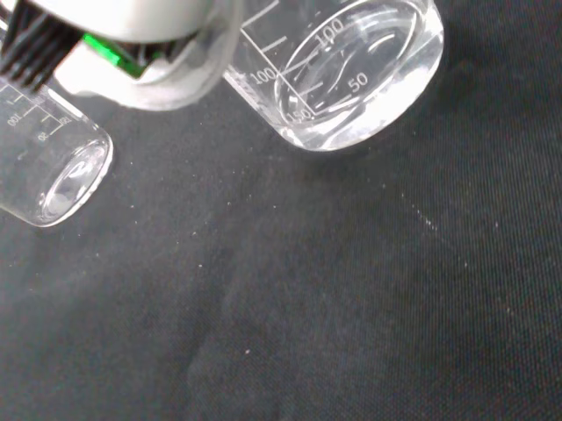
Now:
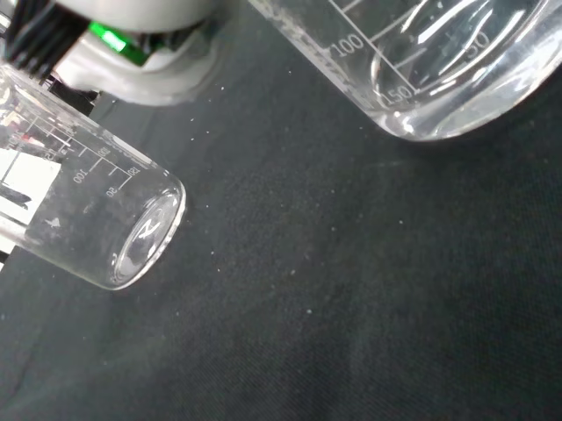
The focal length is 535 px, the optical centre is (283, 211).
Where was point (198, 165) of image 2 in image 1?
[127, 122]
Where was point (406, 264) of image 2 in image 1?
[271, 239]
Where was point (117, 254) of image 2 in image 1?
[45, 194]
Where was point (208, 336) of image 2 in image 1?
[121, 276]
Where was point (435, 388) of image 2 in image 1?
[270, 326]
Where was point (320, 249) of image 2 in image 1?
[216, 218]
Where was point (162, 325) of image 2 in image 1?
[84, 263]
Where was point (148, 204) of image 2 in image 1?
[77, 152]
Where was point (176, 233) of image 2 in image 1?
[101, 184]
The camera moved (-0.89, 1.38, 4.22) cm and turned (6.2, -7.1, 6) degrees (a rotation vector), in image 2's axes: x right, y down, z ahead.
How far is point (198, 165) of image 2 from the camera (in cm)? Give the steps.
Match in image 1: (127, 122)
Lens distortion: small
Without the rotation = (127, 122) rotated by (-6.2, 7.1, -6) degrees = (193, 195)
Parallax in y = 195 - 165 = 30 px
Pixels from centre = 195 - 211 = -16 px
Depth = (focal length · move down - pixels from centre · move ahead) / parallax = (535 · 1.38 - (-16) · 4.22) / 30 = (738.3 - (-67.52)) / 30 = 805.82 / 30 = 26.9 cm
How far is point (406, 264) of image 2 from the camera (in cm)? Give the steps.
Match in image 1: (271, 239)
Lens distortion: small
Without the rotation = (271, 239) rotated by (-6.2, 7.1, -6) degrees = (344, 295)
Parallax in x = 344 - 406 = -62 px
Pixels from centre = 344 - 283 = 61 px
Depth = (focal length · move right - pixels from centre · move ahead) / parallax = (535 · (-0.89) - 61 · 4.22) / (-62) = (-476.15 - 257.42) / (-62) = -733.57 / (-62) = 11.8 cm
